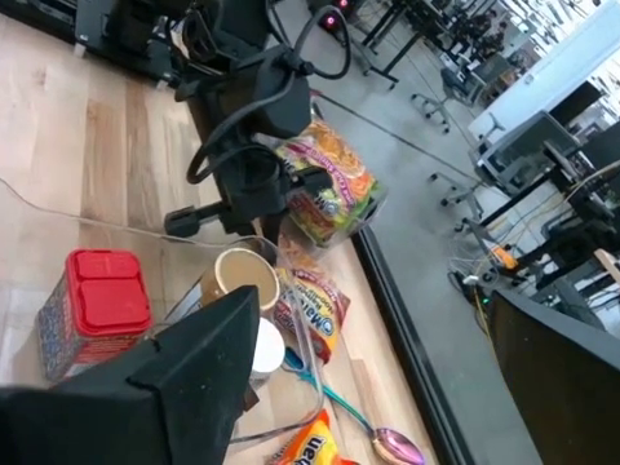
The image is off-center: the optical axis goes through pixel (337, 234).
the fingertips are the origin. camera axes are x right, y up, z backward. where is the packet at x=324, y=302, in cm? (-2.5, -6.1, -38.2)
